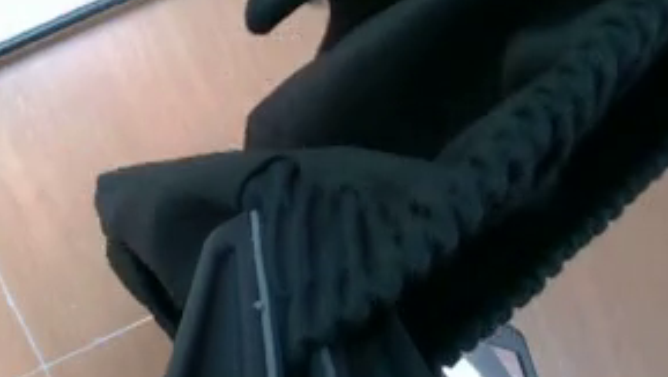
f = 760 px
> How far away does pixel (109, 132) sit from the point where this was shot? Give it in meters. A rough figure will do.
I'd say 1.15 meters.
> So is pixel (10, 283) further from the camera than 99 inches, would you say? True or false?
false
